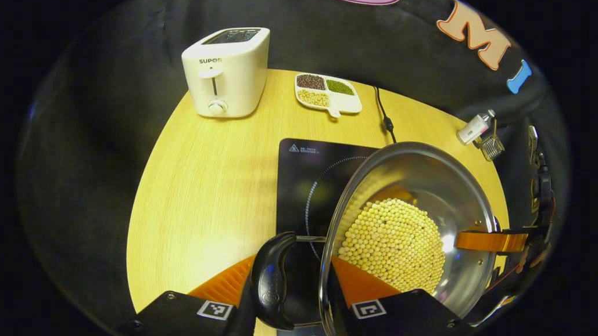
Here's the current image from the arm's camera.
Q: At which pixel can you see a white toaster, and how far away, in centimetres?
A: (225, 72), 23.2 cm
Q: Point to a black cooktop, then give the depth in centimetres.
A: (298, 185), 22.2 cm
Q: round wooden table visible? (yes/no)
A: yes
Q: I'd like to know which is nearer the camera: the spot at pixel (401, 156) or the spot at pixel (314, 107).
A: the spot at pixel (401, 156)
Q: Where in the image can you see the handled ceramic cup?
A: can't see any handled ceramic cup
